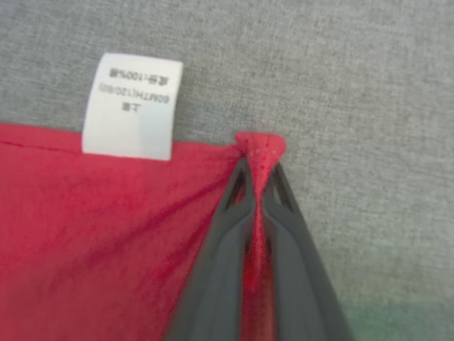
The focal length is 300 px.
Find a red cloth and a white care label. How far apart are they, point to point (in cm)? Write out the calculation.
Red cloth: at (41, 236), depth ≈ 8.5 cm
White care label: at (132, 97), depth ≈ 8.7 cm
Difference in the image plane ≈ 4.9 cm
Depth difference = 8.7 - 8.5 = 0.2 cm
Total distance = √(difference in the image plane² + depth difference²) = √(4.9² + 0.2²) = 4.9 cm
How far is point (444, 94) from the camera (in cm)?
10.4
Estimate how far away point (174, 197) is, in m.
0.090
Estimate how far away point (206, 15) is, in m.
0.101
